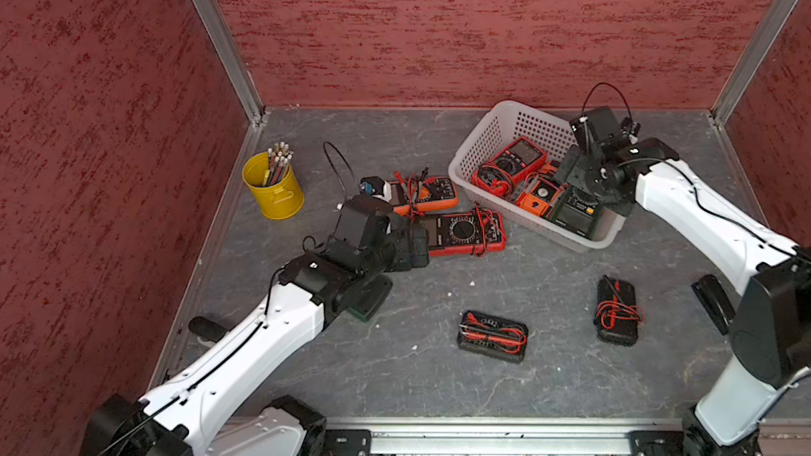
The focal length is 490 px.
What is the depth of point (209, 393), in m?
0.442
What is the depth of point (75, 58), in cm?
69.9
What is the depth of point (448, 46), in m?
1.120
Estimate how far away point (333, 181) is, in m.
1.095
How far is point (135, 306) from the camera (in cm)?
82.7
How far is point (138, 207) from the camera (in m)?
0.838
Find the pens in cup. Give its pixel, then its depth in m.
(280, 154), 0.912 m
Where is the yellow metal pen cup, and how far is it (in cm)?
(283, 200), 97.2 cm
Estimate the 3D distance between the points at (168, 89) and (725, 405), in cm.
103.6
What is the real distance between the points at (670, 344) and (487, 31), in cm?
72.6
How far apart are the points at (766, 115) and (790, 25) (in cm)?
20.1
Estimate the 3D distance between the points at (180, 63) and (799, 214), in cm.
127.2
